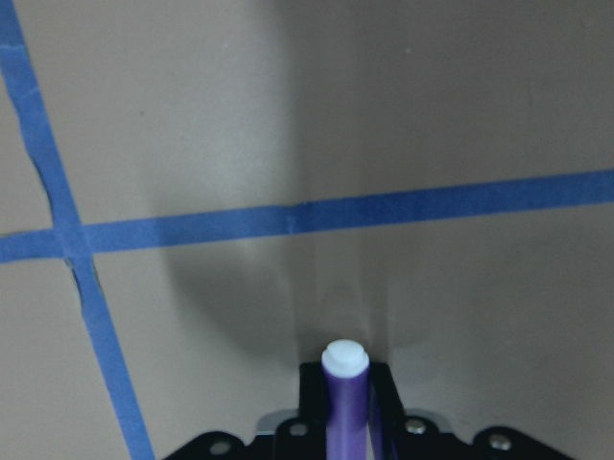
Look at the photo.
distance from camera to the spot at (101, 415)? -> about 6.6 inches
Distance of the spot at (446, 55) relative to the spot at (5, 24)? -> about 4.8 inches
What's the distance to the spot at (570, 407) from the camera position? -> about 6.1 inches
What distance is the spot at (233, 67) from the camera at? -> about 4.8 inches
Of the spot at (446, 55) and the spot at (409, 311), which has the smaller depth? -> the spot at (446, 55)
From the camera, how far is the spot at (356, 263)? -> about 5.6 inches
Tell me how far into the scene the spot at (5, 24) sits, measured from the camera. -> about 4.8 inches
